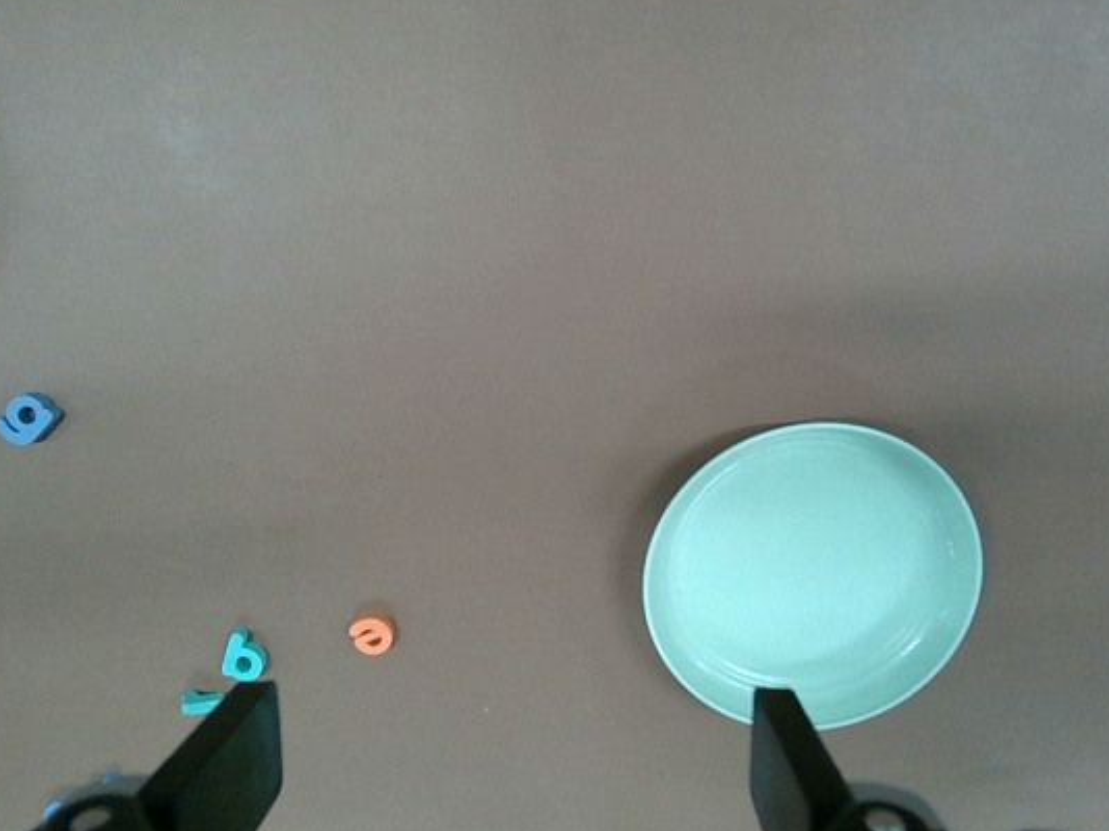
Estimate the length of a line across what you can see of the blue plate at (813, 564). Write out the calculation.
Actual span ≈ 19.5 cm
Edges: (647, 560), (978, 587)
Span in the image = sqrt((978 - 647)^2 + (587 - 560)^2) = 332 px
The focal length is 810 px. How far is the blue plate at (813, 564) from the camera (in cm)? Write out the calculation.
Distance from the camera = focal length * actual span / span in the image = 810 * 19.5 / 332 = 47.6 cm
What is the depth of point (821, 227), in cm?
44.0
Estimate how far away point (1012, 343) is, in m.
0.46
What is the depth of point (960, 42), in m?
0.41
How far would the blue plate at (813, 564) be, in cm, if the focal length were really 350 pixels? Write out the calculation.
Distance from the camera = focal length * actual span / span in the image = 350 * 19.5 / 332 = 20.6 cm
